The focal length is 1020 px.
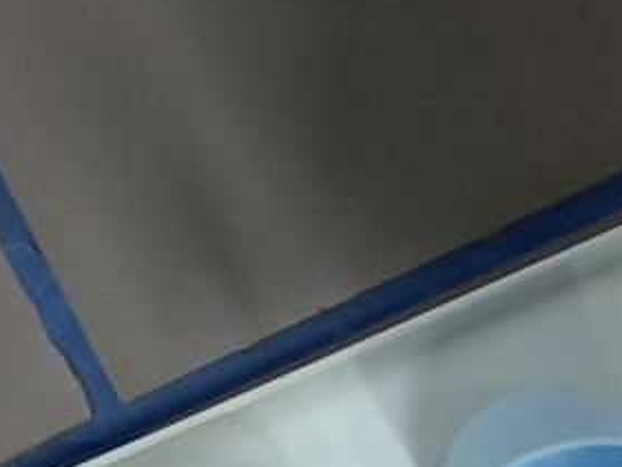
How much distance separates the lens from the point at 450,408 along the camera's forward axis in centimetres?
27.0

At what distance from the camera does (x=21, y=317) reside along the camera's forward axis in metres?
0.274

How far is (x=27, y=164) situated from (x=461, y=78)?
11.3 centimetres

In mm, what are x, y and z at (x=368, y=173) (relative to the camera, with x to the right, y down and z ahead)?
(15, -15, 267)

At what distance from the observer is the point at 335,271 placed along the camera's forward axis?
0.270 metres

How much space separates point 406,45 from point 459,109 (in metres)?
0.021

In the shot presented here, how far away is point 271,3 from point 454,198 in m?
0.068

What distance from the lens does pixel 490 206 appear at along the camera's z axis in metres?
0.267

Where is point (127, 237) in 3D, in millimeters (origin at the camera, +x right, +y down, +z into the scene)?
(-47, 1, 271)

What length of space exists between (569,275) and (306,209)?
7.1cm

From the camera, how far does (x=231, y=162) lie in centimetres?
26.8

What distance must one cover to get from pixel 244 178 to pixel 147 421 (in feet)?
0.231

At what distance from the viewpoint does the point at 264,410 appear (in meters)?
0.272

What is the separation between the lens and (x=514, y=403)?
0.874 ft

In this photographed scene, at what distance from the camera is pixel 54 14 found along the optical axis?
0.266m

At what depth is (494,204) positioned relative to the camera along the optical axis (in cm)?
26.7

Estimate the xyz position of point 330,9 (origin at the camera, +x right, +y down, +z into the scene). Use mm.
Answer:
(5, -56, 263)

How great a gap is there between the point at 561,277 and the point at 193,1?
118 millimetres
